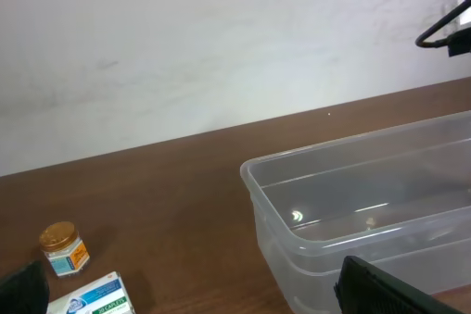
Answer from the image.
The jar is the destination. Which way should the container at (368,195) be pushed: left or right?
left
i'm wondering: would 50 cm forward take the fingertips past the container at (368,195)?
yes
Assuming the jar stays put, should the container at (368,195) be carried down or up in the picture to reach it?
down
